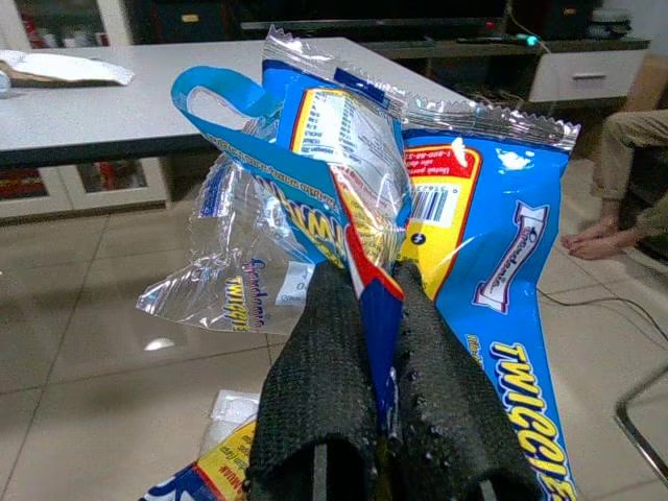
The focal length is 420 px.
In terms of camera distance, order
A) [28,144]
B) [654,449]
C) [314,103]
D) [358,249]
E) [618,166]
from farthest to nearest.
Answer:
[618,166] > [654,449] > [28,144] > [314,103] > [358,249]

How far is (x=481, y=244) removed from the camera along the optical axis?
0.117 metres

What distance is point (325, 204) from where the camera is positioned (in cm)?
9.3

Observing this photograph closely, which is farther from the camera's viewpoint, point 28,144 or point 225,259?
point 28,144

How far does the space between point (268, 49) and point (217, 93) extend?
0.073 feet

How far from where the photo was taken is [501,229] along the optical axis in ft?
0.388

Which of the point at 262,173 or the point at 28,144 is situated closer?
the point at 262,173

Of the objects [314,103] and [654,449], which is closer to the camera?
[314,103]

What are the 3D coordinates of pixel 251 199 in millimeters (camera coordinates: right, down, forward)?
(-22, -12, 114)

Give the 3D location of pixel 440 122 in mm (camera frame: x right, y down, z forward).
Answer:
(34, -39, 132)

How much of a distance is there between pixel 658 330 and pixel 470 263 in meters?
1.383

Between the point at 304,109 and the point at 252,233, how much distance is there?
36mm

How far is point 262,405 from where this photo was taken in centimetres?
6.0

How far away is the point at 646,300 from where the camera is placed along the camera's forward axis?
1.265 meters

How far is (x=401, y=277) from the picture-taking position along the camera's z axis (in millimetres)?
93

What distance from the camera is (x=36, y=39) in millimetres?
1343

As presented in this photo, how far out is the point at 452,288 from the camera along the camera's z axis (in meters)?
0.116

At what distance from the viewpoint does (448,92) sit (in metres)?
0.585

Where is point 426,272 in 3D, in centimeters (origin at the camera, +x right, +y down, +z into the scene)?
(2.6, 0.7, 11.5)

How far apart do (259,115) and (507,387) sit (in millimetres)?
96

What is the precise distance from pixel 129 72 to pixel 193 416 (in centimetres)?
70.9

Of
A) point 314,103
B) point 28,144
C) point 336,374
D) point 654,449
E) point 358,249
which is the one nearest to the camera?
point 336,374
